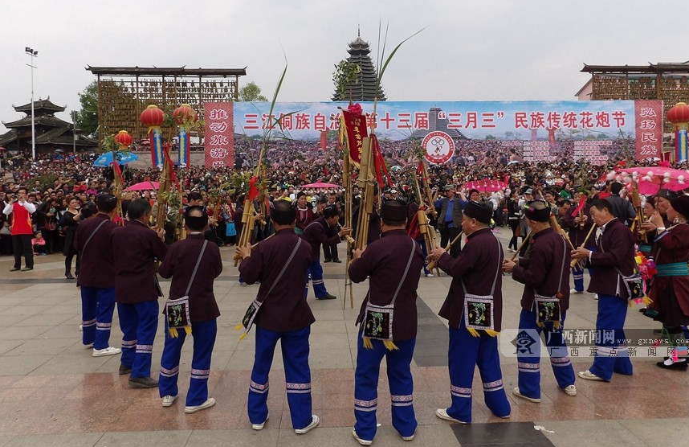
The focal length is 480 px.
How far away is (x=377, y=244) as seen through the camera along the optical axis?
3.09 meters

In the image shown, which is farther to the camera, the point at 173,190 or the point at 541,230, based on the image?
the point at 173,190

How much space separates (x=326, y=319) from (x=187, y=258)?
2.74 meters

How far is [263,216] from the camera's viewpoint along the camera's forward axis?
4283 millimetres

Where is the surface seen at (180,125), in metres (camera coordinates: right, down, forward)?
(-1.72, -1.02, 5.02)

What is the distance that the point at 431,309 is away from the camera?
6294mm

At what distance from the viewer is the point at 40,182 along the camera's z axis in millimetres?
18182

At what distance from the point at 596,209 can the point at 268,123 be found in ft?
9.45

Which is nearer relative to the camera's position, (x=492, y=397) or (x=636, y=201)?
(x=492, y=397)

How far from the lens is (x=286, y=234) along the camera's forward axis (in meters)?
3.30

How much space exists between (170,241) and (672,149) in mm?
23926

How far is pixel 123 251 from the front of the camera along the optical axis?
402 cm

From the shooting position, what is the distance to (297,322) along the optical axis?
127 inches

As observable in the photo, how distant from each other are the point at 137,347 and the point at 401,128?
18531 mm

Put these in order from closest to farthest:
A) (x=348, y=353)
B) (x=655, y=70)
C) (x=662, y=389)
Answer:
(x=662, y=389) → (x=348, y=353) → (x=655, y=70)

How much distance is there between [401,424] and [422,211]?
1.61 meters

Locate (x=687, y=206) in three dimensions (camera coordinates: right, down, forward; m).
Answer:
(2.99, -0.15, 4.14)

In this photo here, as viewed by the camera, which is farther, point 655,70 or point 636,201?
point 655,70

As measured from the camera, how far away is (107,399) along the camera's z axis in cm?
377

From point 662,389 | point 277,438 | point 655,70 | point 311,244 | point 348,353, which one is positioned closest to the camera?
point 277,438

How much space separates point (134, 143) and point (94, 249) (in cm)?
2052

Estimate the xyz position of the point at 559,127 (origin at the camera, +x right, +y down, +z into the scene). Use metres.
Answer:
(9.70, -4.33, 21.57)

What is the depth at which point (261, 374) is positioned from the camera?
3.24 metres
